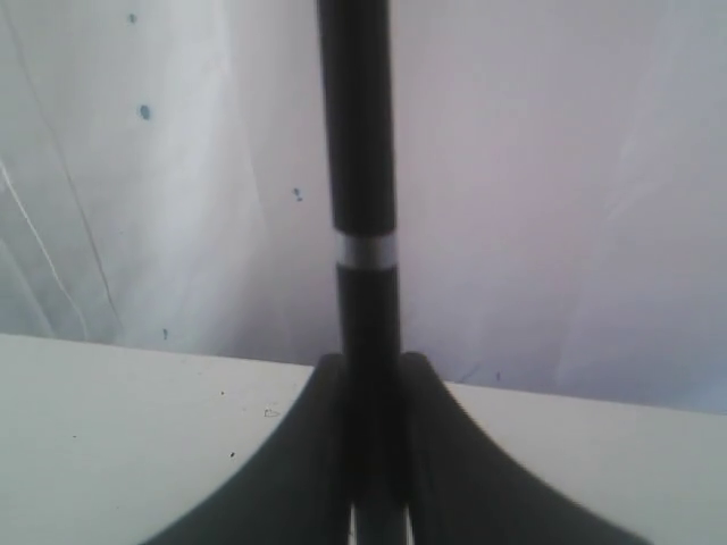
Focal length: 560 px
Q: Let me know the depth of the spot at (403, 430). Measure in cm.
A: Around 10.1 centimeters.
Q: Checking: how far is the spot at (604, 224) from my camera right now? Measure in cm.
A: Roughly 38.2 centimeters.
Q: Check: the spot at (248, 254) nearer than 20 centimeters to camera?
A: no
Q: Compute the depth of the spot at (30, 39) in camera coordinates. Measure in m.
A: Roughly 0.366 meters from the viewpoint.
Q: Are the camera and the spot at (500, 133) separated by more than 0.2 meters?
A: yes
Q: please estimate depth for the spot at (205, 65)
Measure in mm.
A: 347 millimeters from the camera.
